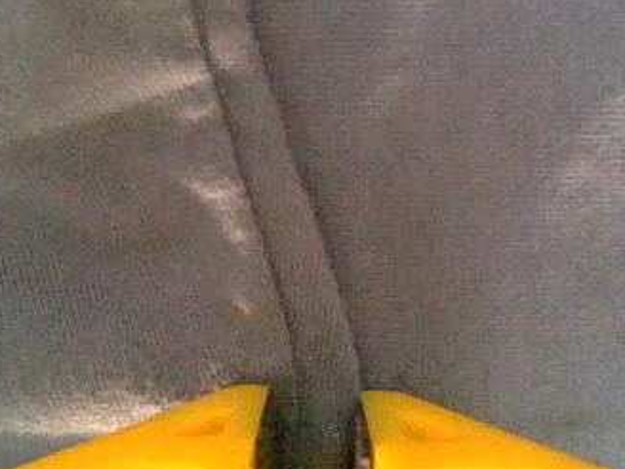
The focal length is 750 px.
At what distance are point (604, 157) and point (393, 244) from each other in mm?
27

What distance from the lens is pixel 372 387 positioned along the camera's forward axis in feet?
0.322

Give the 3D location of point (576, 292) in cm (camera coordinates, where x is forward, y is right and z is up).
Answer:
(9.5, 3.3, -0.7)

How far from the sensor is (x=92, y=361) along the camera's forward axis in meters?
0.095

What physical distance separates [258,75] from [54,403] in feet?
0.159

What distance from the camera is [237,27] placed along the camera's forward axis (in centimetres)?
8.3

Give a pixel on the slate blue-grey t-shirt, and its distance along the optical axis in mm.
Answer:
[570, 164], 90 mm

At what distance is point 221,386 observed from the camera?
0.094 metres

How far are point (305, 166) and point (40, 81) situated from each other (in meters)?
0.033

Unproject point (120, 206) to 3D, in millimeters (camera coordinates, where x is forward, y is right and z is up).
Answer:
(91, -23, 3)

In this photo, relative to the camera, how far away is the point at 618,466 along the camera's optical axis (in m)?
0.104

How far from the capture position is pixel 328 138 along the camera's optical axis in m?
0.088

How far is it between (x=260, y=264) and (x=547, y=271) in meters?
0.036

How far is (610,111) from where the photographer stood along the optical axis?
0.287ft

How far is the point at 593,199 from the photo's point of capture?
91 millimetres
